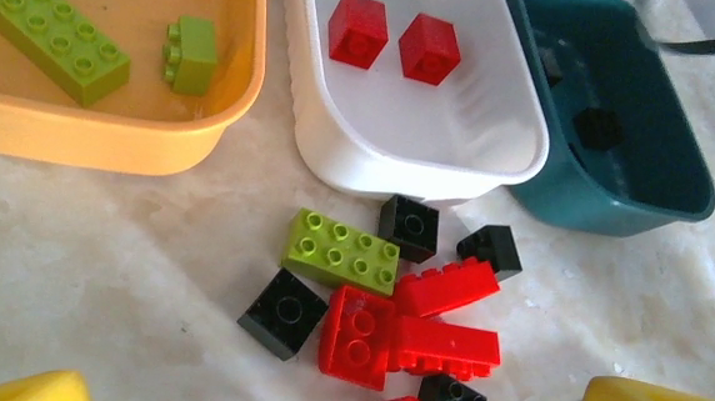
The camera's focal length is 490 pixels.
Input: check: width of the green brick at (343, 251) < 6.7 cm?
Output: Yep.
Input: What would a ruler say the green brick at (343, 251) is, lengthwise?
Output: 6.5 cm.
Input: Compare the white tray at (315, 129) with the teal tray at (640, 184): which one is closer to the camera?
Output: The white tray.
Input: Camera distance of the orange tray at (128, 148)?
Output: 22.2 cm.
